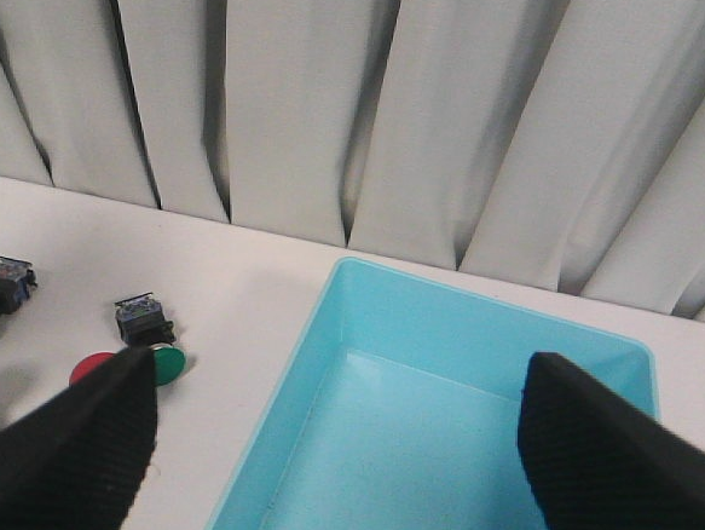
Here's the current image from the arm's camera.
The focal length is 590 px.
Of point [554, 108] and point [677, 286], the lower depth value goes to point [554, 108].
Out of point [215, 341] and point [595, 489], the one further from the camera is point [215, 341].
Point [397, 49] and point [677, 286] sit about 35 centimetres from each other.
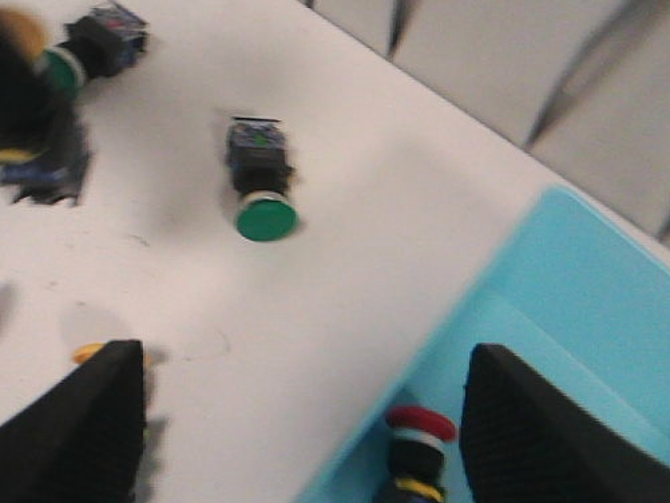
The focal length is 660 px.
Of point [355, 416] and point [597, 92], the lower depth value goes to point [355, 416].
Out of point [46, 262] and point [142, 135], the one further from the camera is point [142, 135].
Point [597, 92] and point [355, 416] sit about 26 centimetres from each other.
